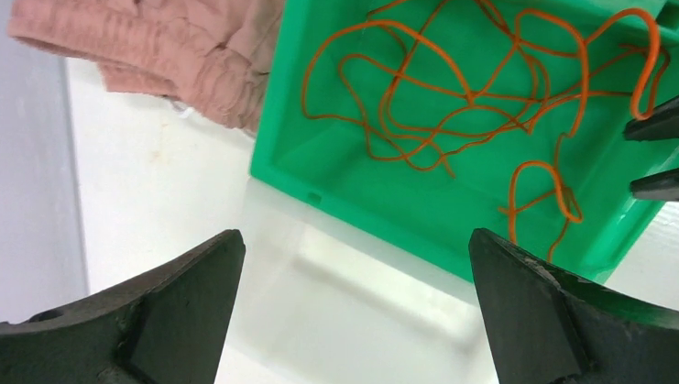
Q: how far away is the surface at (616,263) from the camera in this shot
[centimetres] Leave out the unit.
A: 17.6
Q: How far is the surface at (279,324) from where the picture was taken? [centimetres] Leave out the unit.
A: 25.3
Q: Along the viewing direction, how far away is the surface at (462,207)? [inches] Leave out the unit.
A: 7.9
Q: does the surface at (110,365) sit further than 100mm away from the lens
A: No
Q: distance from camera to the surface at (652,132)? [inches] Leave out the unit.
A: 5.4
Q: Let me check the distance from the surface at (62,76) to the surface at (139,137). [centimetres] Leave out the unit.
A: 8.1
